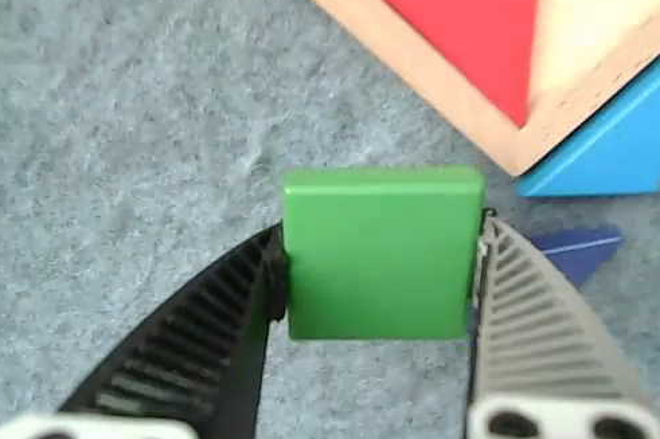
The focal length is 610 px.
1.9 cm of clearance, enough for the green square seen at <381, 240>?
no
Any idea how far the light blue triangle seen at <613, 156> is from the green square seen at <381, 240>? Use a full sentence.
The distance separating the light blue triangle seen at <613, 156> and the green square seen at <381, 240> is roughly 6.8 cm.
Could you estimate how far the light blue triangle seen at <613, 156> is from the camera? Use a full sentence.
From where the picture was taken, the light blue triangle seen at <613, 156> is about 14.9 cm away.
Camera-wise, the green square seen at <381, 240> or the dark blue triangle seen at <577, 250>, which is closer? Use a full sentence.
Of the two, the green square seen at <381, 240> and the dark blue triangle seen at <577, 250>, the one nearest the camera is the green square.
